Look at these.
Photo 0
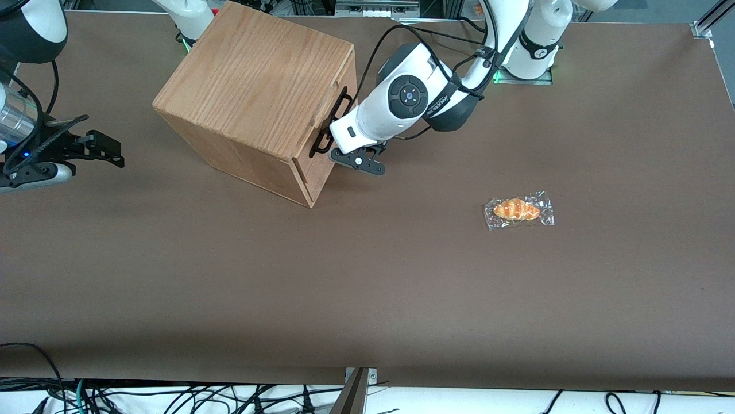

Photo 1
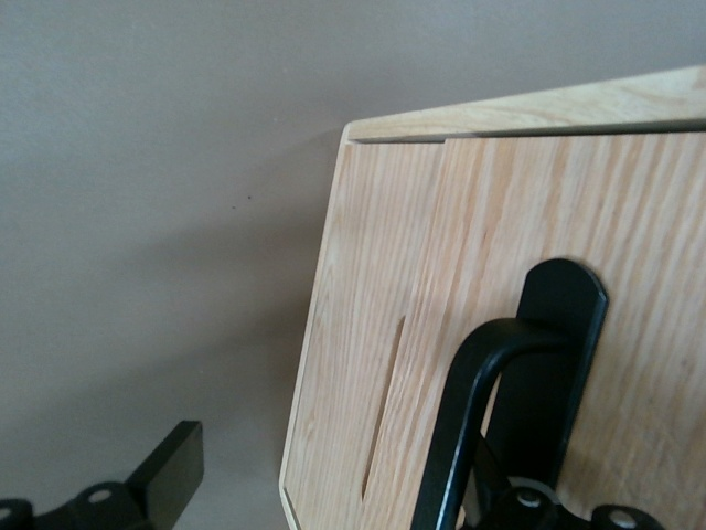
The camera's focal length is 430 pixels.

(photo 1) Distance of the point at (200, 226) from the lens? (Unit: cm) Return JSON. {"answer_cm": 31.1}
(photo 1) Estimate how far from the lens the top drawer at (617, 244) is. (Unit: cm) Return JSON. {"answer_cm": 12.4}
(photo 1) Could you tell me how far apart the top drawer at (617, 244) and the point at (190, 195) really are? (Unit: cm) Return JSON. {"answer_cm": 26.8}
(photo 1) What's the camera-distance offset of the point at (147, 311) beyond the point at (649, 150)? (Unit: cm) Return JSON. {"answer_cm": 19.3}
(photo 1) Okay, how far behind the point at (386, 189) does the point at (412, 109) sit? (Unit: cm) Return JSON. {"answer_cm": 9.6}
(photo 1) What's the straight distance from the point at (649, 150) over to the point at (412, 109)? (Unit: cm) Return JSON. {"answer_cm": 25.6}
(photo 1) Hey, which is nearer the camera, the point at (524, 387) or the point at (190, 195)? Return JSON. {"answer": "point at (524, 387)"}
